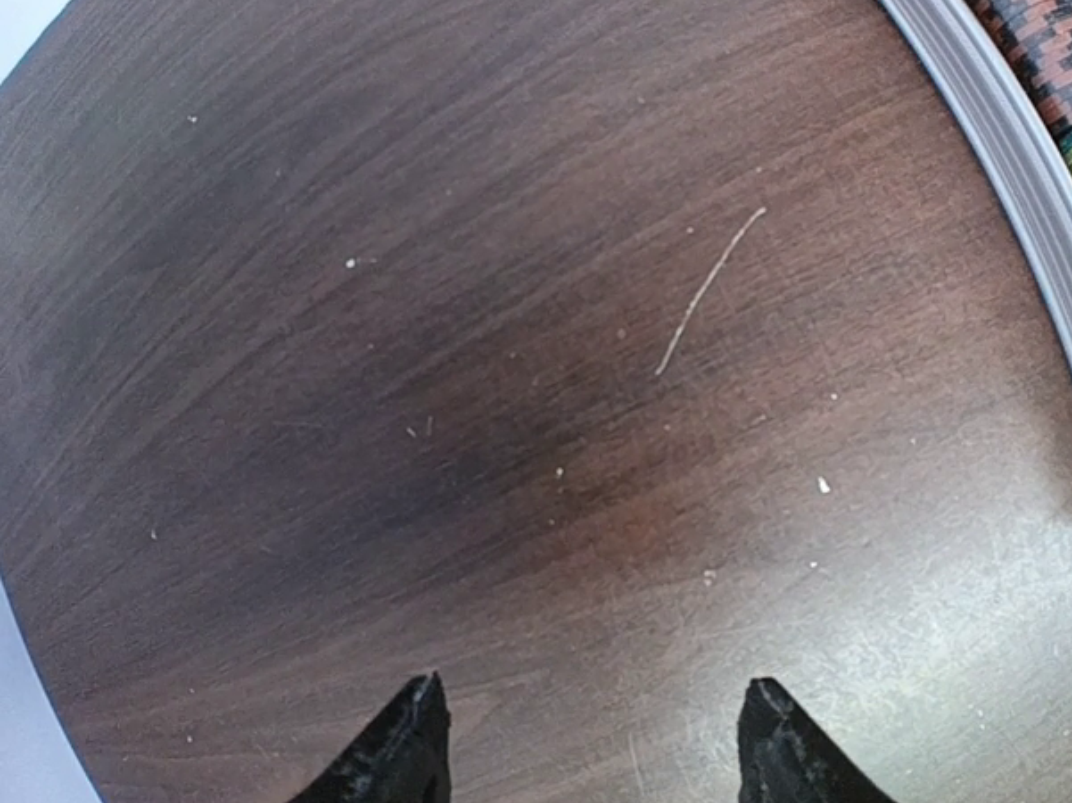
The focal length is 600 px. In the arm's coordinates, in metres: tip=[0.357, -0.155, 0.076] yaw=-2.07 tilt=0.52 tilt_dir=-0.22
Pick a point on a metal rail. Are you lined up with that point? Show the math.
Metal rail: pixel (1053, 222)
Going straight down, the gripper lands at: (630, 609)
Offset right in the image ≈ 0.119 m
Offset up in the image ≈ 0.104 m
Image right, in the arm's axes = (cos(yaw), sin(yaw)) = (cos(-2.07), sin(-2.07)) = (-0.479, -0.878)
Image up, in the arm's axes = (-sin(yaw), cos(yaw)) = (0.878, -0.479)
Move = offset right × image right + offset up × image up = 0.119 × (-0.479, -0.878) + 0.104 × (0.878, -0.479) = (0.034, -0.154) m
Goal = tip + move = (0.357, -0.155) + (0.034, -0.154) = (0.391, -0.309) m
Distance to move = √(0.034² + (-0.154)²) = 0.158 m
Lined up (within 0.02 m)? 0.158 ≥ 0.02, so no
